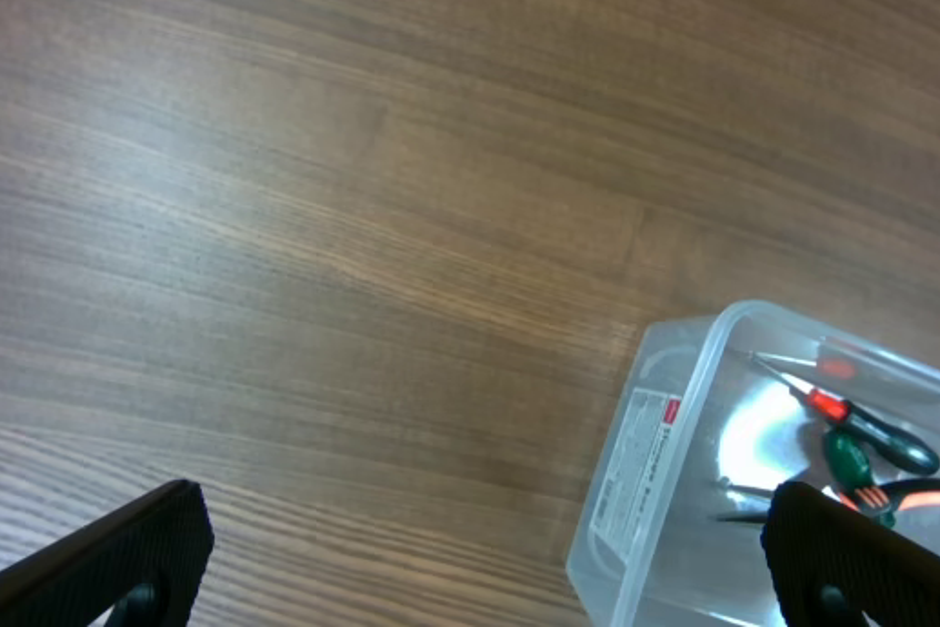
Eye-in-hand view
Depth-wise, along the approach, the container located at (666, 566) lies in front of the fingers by 18 cm.
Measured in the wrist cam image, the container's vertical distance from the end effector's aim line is 23 cm down.
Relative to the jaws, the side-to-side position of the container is 11 cm right.
